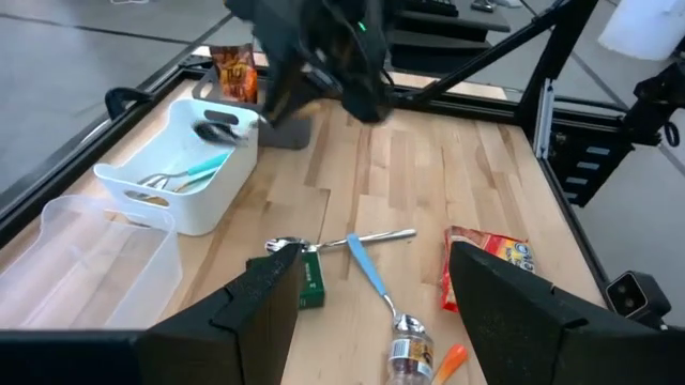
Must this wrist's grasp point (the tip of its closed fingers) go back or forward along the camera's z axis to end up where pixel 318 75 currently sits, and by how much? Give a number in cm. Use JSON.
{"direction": "forward", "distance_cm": 19.3}

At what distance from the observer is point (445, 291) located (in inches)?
15.30

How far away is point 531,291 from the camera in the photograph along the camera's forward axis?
72 mm

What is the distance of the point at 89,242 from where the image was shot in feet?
1.378

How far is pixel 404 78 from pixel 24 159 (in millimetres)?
2128

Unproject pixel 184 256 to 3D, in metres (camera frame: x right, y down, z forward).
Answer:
(-0.195, 0.073, 0.419)

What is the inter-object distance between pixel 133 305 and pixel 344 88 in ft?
0.876

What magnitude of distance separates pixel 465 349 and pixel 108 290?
1.279ft

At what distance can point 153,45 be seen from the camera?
119.34 inches

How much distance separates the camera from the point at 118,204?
0.396m

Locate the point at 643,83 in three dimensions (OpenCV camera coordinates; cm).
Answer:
(58.8, -22.0, 67.5)

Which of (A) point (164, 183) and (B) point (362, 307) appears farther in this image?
(A) point (164, 183)

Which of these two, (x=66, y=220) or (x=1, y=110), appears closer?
(x=66, y=220)

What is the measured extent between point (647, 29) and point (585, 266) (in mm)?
4048

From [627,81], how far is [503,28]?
2.784 metres

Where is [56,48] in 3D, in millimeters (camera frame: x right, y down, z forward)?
(-2376, -1209, 2816)

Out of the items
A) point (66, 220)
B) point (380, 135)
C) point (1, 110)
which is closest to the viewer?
point (66, 220)

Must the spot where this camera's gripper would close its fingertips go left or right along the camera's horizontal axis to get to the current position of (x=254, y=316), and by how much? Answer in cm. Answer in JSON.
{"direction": "left", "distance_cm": 2.7}

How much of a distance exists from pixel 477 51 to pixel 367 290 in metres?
1.038

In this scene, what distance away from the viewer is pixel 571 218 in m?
0.529

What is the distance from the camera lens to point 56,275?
0.384 meters

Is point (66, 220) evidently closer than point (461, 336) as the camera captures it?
No

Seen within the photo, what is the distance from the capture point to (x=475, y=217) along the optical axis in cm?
51.4

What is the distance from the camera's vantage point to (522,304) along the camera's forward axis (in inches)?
2.73

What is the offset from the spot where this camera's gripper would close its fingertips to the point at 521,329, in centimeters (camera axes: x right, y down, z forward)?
(2.6, 0.8, -3.9)

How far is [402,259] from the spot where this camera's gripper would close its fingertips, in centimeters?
34.7

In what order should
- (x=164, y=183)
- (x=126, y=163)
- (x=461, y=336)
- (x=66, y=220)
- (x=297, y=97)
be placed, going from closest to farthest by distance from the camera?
(x=297, y=97) → (x=461, y=336) → (x=66, y=220) → (x=126, y=163) → (x=164, y=183)
